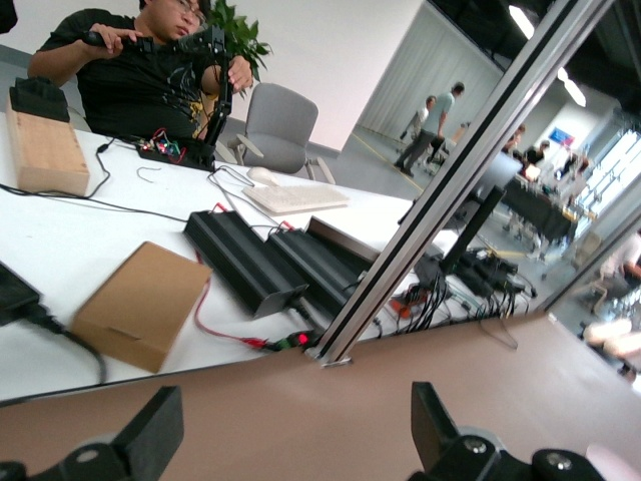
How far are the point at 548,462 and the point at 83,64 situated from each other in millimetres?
1331

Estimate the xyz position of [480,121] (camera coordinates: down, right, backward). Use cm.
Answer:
(-15.1, 19.2, -47.4)

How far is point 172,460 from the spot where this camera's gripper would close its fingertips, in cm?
35.2

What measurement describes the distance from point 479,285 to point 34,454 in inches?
48.28

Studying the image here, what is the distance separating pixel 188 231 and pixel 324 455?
47.3cm

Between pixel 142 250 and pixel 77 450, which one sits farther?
pixel 142 250

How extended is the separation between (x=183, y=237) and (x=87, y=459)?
2.290 feet

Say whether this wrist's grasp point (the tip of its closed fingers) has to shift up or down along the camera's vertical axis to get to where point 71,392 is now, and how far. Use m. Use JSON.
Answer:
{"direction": "down", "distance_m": 0.101}

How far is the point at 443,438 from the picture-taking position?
0.368 feet

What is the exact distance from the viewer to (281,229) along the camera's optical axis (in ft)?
3.06

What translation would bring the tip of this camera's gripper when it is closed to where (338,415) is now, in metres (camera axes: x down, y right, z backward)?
(0.198, 0.032, -0.425)

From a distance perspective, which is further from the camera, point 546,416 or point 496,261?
point 496,261

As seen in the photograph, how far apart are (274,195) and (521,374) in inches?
32.36

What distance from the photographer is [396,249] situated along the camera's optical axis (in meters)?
0.56

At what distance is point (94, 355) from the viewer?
1.537ft

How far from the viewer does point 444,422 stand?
0.12 metres

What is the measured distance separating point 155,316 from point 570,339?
1470mm

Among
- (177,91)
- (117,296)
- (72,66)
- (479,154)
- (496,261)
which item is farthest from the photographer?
(496,261)

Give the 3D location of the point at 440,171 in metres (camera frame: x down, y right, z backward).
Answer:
(-0.097, 0.155, -0.515)

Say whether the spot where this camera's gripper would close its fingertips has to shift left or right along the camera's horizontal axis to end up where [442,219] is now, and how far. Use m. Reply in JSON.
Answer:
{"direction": "right", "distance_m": 0.172}

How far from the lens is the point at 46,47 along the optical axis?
1078 mm

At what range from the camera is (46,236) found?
1.934 feet

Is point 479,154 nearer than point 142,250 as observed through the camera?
Yes

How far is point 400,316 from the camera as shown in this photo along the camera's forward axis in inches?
35.48

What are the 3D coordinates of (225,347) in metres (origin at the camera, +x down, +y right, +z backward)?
(0.155, -0.148, -0.588)

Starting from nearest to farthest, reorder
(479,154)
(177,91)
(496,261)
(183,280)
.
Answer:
(479,154) → (183,280) → (177,91) → (496,261)

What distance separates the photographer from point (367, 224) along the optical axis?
132.2cm
